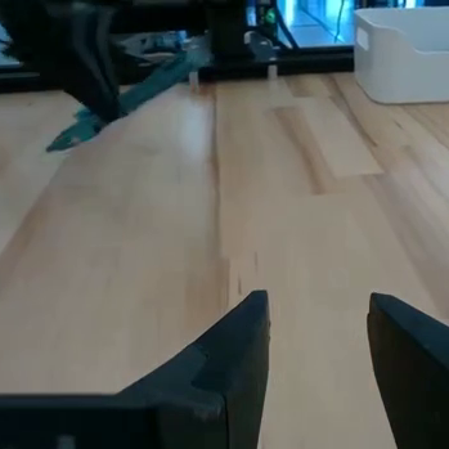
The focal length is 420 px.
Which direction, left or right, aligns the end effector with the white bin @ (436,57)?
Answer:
Right
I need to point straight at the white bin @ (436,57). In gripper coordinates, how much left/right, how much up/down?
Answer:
Right 15.2cm / up 7.6cm
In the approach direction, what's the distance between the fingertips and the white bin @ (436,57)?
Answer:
38.6cm
